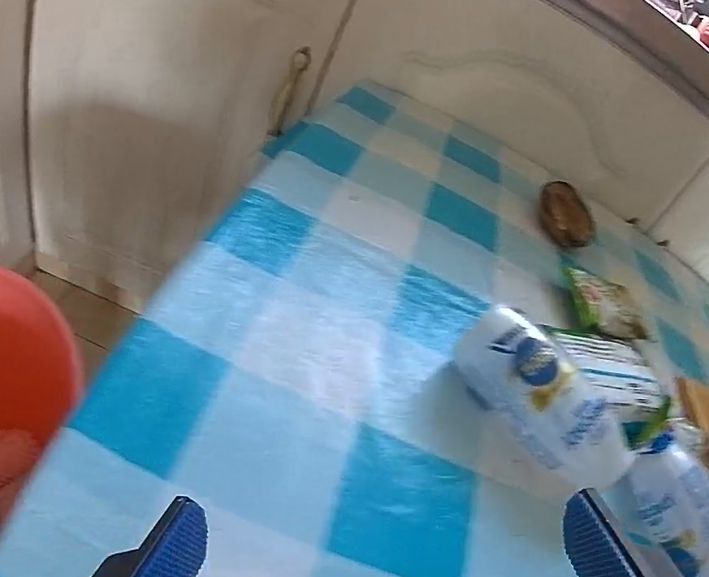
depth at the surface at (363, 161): 13.8 inches
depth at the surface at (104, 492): 5.4 inches
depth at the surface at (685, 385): 12.1 inches
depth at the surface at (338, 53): 18.9 inches
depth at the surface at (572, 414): 7.4 inches
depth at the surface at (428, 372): 8.9 inches
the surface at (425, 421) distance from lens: 8.1 inches
